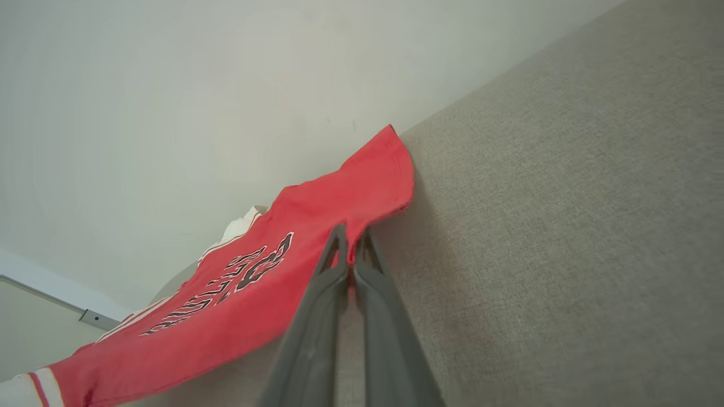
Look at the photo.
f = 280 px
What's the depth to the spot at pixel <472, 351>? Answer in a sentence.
The camera is separated from the spot at pixel <472, 351> by 14.6 centimetres.
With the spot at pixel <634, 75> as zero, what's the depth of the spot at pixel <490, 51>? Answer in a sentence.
The depth gap between the spot at pixel <634, 75> and the farther spot at pixel <490, 51> is 23.2 centimetres.
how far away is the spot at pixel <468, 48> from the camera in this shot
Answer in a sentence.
The depth at the spot at pixel <468, 48> is 41.7 centimetres.
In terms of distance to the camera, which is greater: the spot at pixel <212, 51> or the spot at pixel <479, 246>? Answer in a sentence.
Out of the spot at pixel <212, 51> and the spot at pixel <479, 246>, the one further from the camera is the spot at pixel <212, 51>.
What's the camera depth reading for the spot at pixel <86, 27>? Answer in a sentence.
In camera coordinates, the spot at pixel <86, 27> has a depth of 40.6 centimetres.
